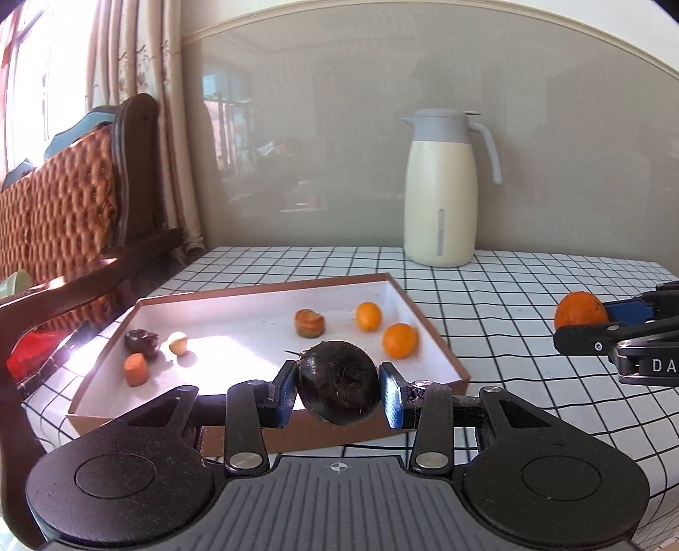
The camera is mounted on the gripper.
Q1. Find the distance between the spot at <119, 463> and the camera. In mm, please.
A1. The camera is 49 millimeters from the spot at <119, 463>.

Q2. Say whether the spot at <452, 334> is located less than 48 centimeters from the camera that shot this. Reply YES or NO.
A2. YES

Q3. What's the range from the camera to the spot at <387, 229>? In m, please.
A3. 0.653 meters.

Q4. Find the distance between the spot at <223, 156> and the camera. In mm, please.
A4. 645 millimeters from the camera.

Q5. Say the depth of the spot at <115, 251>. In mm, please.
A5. The camera is 503 millimeters from the spot at <115, 251>.

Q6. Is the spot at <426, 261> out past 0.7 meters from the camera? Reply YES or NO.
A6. NO

